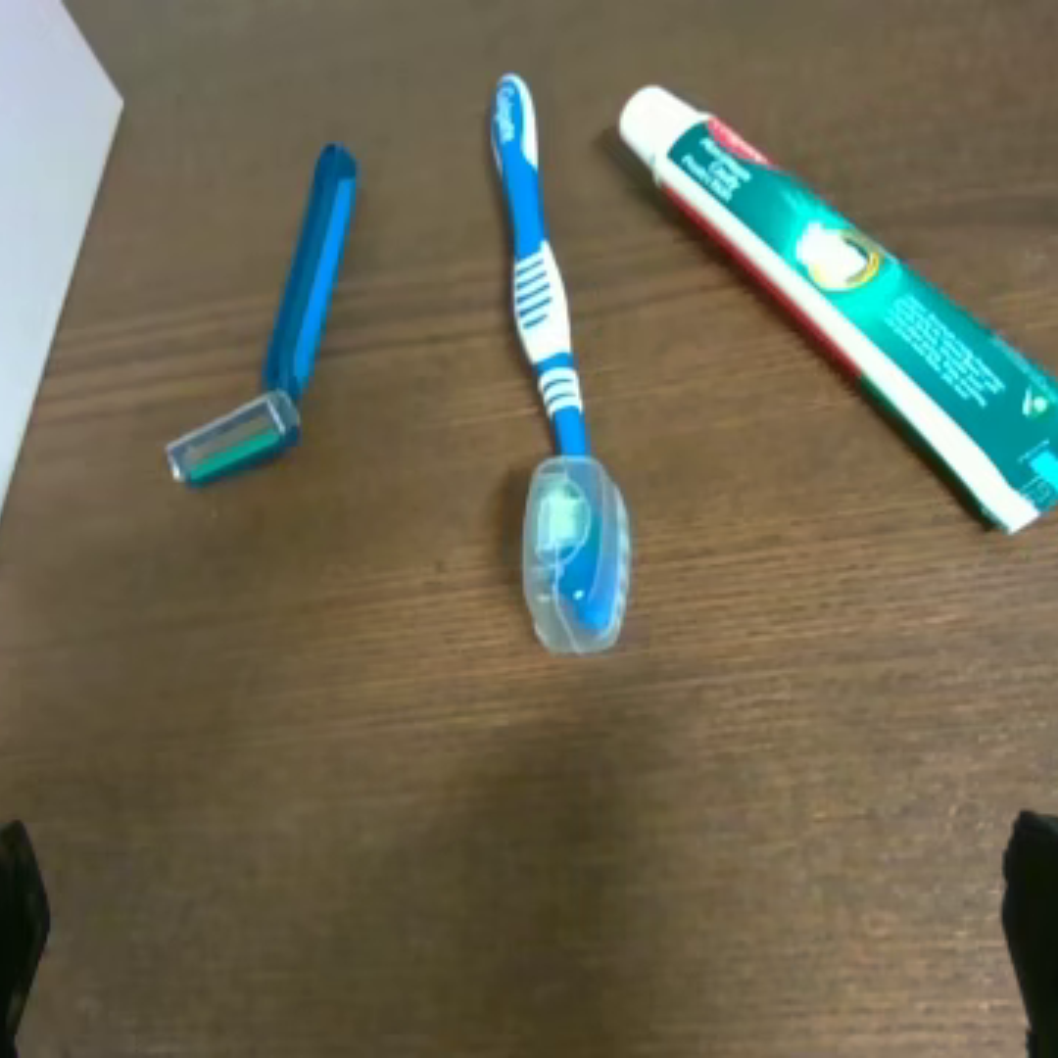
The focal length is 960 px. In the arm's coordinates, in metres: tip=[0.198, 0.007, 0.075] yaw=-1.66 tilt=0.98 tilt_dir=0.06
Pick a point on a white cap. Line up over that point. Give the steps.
White cap: at (656, 119)
Spot straight below the gripper: (600, 968)
Gap right in the image ≈ 0.026 m
Gap up in the image ≈ 0.196 m
Image right, in the arm's axes = (cos(yaw), sin(yaw)) = (cos(-1.66), sin(-1.66)) = (-0.089, -0.996)
Image up, in the arm's axes = (-sin(yaw), cos(yaw)) = (0.996, -0.089)
Move = gap right × image right + gap up × image up = 0.026 × (-0.089, -0.996) + 0.196 × (0.996, -0.089) = (0.193, -0.043) m
New position = tip + move = (0.198, 0.007) + (0.193, -0.043) = (0.391, -0.036) m
Distance to move = √(0.193² + (-0.043)²) = 0.198 m
Lined up before moving (within 0.02 m)? 0.198 ≥ 0.02, so no
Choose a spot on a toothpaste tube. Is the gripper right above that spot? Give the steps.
Toothpaste tube: at (1021, 439)
Spot straight below the gripper: (600, 968)
Gap right in the image ≈ 0.090 m
Gap up in the image ≈ 0.095 m
Image right, in the arm's axes = (cos(yaw), sin(yaw)) = (cos(-1.66), sin(-1.66)) = (-0.089, -0.996)
Image up, in the arm's axes = (-sin(yaw), cos(yaw)) = (0.996, -0.089)
Move = gap right × image right + gap up × image up = 0.090 × (-0.089, -0.996) + 0.095 × (0.996, -0.089) = (0.087, -0.098) m
New position = tip + move = (0.198, 0.007) + (0.087, -0.098) = (0.285, -0.091) m
Distance to move = √(0.087² + (-0.098)²) = 0.131 m
Lined up (within 0.02 m)? 0.131 ≥ 0.02, so no
